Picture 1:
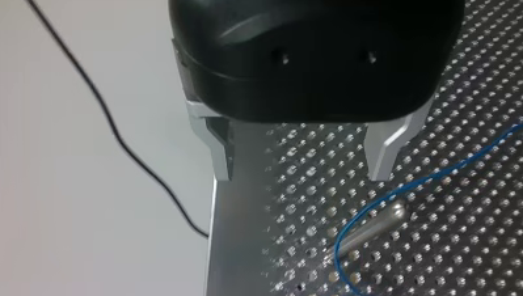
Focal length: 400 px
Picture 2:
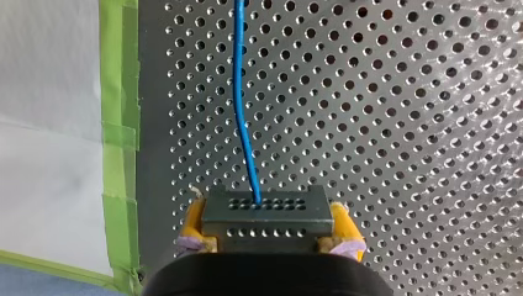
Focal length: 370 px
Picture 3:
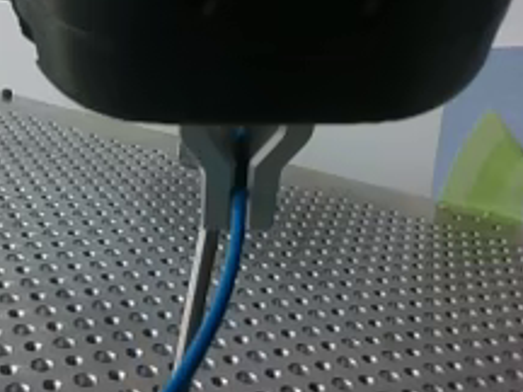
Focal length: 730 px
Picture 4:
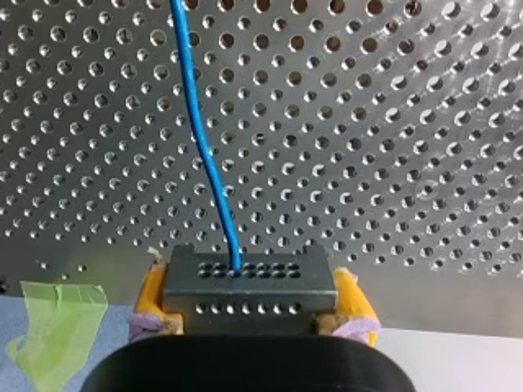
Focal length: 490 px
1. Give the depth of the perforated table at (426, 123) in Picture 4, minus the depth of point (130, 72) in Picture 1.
-13.1 cm
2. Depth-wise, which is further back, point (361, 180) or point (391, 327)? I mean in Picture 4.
point (391, 327)
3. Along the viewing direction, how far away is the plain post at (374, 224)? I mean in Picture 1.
26.3 cm
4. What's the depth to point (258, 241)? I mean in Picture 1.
36.3 cm
